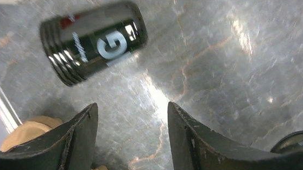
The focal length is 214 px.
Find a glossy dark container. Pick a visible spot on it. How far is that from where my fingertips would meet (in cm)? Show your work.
Where the fingertips would meet: at (132, 107), depth ~ 14.9 cm
Glossy dark container: at (96, 43), depth ~ 23.3 cm
Ahead = object depth - fingertip depth = 23.3 - 14.9 = 8.4 cm
Right of the fingertips ~ -4.0 cm
Down from the fingertips ~ -5.9 cm
Distance = sqrt(ahead**2 + right**2 + down**2) = sqrt(8.4**2 + (-4.0)**2 + (-5.9)**2) = 11.0 cm
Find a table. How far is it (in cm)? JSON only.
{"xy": [218, 31], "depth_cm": 28.6}
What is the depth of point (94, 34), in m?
0.23
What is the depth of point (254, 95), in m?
0.30
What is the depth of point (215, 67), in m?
0.30
